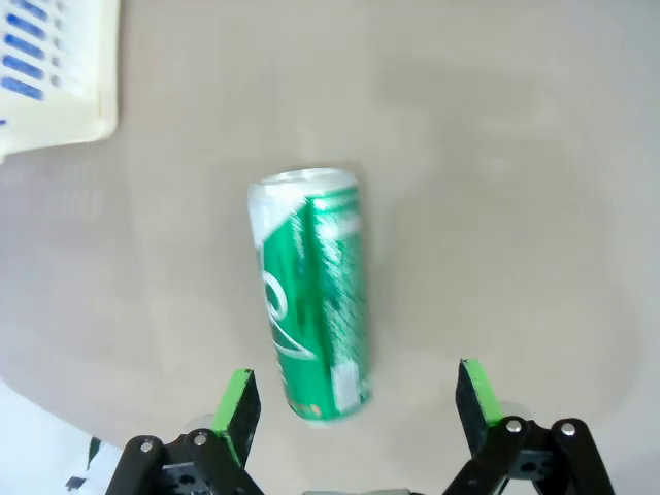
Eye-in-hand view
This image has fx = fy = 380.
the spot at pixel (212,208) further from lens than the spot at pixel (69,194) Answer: No
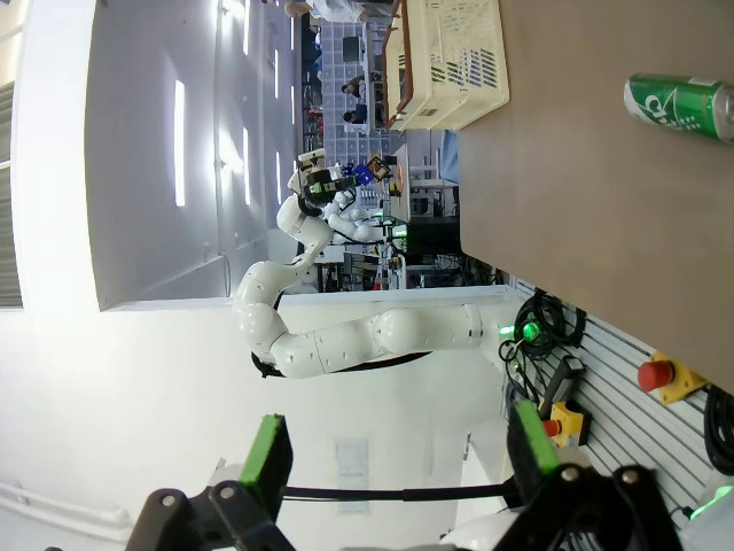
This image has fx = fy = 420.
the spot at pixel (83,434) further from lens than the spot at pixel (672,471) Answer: Yes
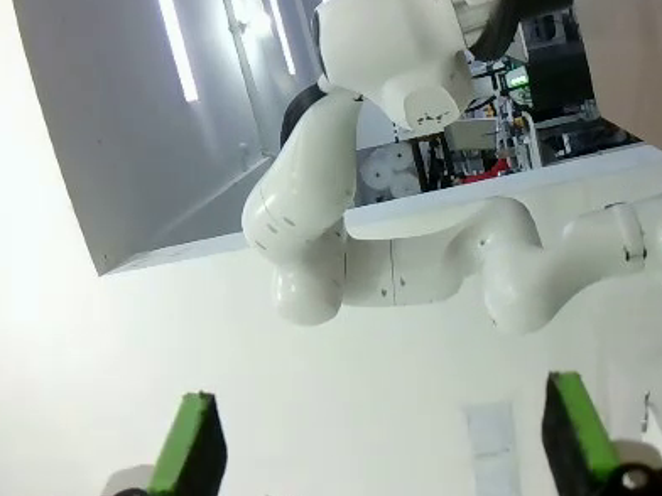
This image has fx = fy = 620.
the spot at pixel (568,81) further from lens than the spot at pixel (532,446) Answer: Yes
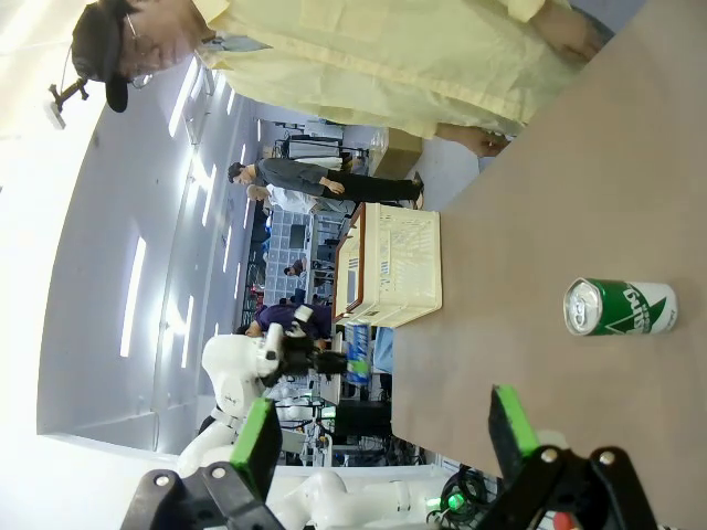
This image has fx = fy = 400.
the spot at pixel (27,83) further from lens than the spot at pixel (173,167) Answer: No
